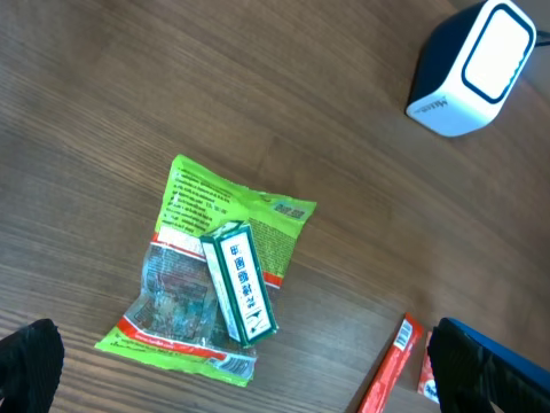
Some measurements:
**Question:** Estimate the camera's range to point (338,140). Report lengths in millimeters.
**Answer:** 395mm.

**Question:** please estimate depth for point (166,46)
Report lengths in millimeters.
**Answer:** 308mm.

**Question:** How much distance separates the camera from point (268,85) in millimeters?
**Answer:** 355mm.

